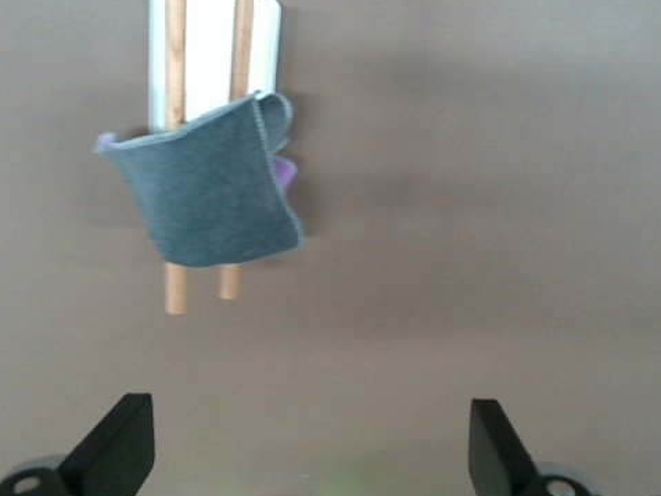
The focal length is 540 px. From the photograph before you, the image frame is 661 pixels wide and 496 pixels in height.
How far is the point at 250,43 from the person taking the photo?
376 mm

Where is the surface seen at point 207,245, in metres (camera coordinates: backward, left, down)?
(-0.405, 0.092, -0.002)

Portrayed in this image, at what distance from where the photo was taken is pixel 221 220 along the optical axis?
0.402 meters

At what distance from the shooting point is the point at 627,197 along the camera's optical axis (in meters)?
0.573

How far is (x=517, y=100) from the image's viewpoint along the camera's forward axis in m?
0.516

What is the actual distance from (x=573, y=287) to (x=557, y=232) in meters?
0.076

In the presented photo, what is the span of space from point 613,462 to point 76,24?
2.702 ft

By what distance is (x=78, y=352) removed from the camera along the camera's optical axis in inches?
22.49

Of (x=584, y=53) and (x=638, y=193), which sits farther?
(x=638, y=193)

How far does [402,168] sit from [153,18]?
26.3cm

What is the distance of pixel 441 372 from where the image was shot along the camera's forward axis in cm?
63.7

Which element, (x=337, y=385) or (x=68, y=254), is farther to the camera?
(x=337, y=385)

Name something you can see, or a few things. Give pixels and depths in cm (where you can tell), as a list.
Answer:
- towel (214,198): 39.0 cm
- rack (261,24)

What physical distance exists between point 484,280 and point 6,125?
1.618 ft

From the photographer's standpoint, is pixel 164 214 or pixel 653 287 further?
pixel 653 287

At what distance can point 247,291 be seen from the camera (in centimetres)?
56.6

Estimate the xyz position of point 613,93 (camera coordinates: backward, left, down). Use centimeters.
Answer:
(-52.3, -28.5, -15.6)

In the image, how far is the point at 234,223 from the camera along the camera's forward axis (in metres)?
0.411
